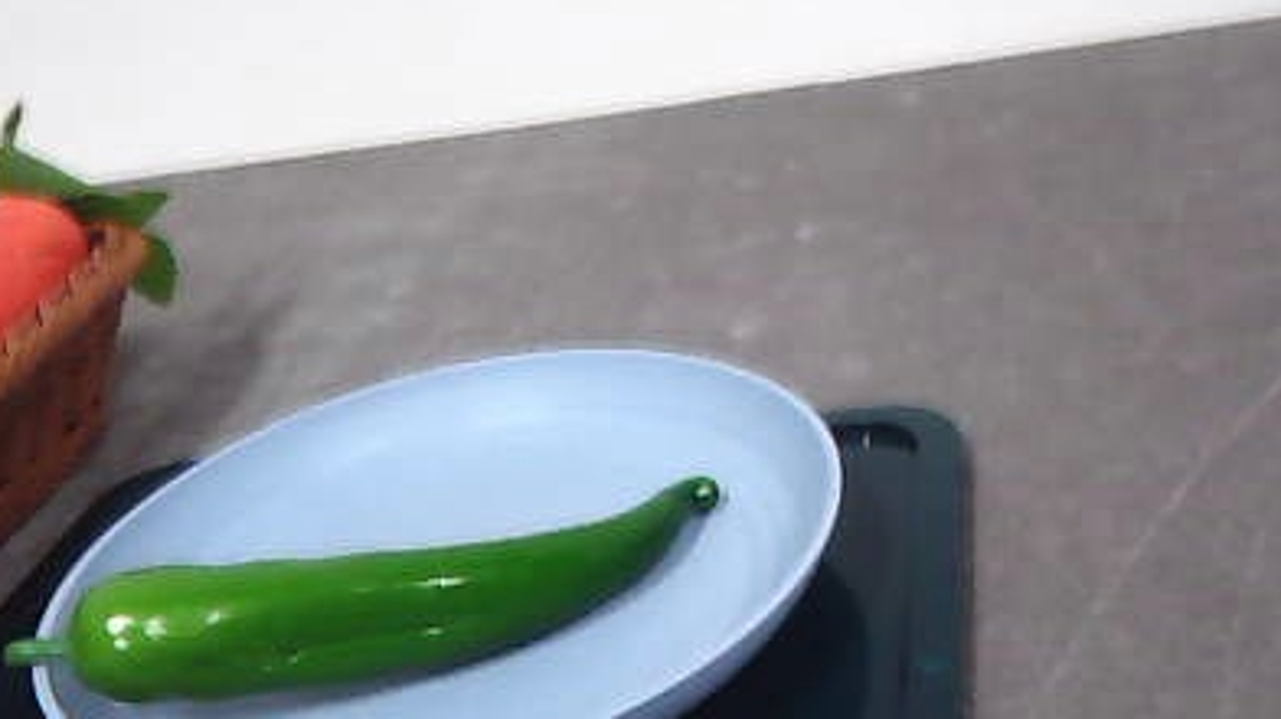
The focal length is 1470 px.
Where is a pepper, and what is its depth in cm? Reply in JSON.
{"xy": [187, 629], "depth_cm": 32.9}
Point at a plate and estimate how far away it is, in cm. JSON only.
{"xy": [514, 446], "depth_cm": 43.8}
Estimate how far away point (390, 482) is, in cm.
43.2
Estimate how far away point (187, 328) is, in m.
0.596
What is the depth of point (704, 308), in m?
0.523
